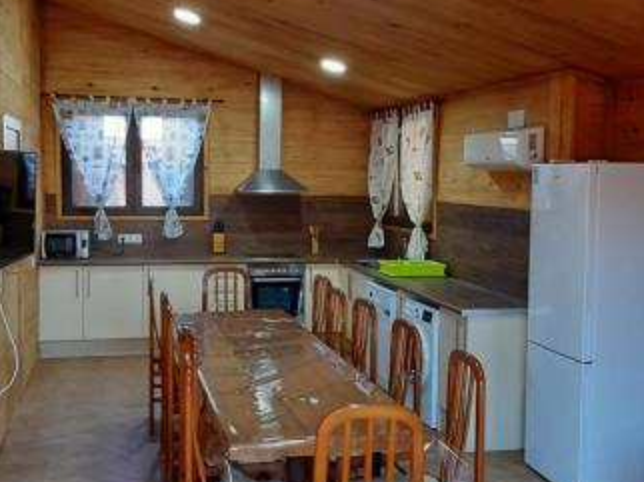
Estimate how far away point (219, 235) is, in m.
6.762
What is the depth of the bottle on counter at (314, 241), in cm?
694.1
